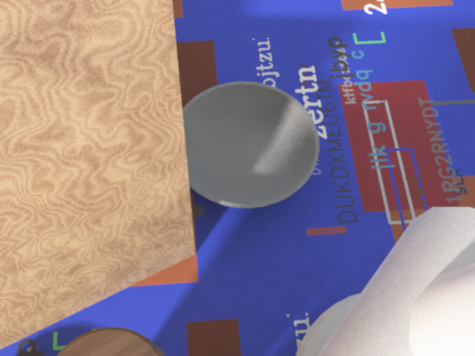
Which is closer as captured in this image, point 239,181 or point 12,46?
point 12,46

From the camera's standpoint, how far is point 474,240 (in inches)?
11.65

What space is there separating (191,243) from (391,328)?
7.96 inches

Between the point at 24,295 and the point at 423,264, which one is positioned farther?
the point at 24,295

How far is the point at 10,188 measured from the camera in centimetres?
29.0

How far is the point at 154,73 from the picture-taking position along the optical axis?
273 millimetres

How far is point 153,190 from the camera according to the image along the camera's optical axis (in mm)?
359

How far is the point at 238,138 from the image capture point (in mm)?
520

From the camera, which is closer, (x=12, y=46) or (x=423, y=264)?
(x=12, y=46)

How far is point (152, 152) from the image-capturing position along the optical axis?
326 mm

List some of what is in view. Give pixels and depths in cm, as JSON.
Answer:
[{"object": "bowl", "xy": [248, 144], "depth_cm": 51.8}]

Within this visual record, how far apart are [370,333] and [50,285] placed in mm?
209

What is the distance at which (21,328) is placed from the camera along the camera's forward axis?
425mm

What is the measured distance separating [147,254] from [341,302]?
0.447 feet

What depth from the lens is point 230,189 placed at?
49.7cm

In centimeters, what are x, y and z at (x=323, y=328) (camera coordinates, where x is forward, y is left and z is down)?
(41.4, -5.7, 9.9)

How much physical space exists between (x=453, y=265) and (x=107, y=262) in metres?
0.220

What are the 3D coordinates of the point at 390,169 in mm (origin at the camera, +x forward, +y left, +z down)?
(514, -125, -7)
